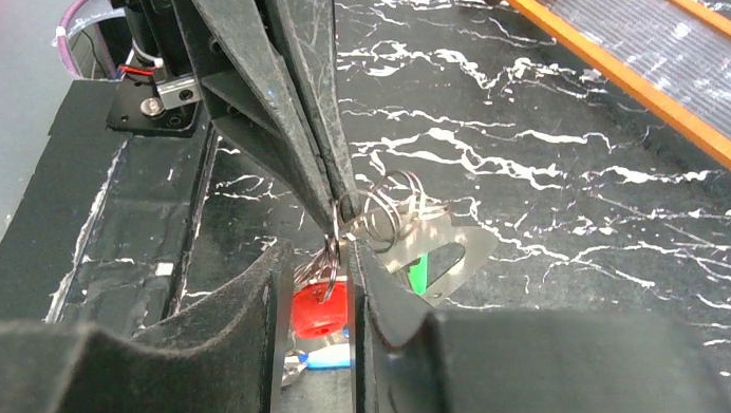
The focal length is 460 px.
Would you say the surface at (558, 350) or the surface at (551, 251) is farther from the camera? The surface at (551, 251).
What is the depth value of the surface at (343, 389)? Approx. 10.7 inches.
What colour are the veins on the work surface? The veins are white.
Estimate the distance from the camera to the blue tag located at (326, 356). Approx. 11.0 inches.
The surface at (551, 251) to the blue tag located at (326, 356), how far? Approx. 7.1 inches.
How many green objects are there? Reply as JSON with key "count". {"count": 1}
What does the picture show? Gripper jaws close to a bunch of metal rings with colourful tags, with another dark gripper reaching in from above a marble-patterned surface.
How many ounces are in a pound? There are 16 ounces in a pound.
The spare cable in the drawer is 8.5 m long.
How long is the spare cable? 8.5 m
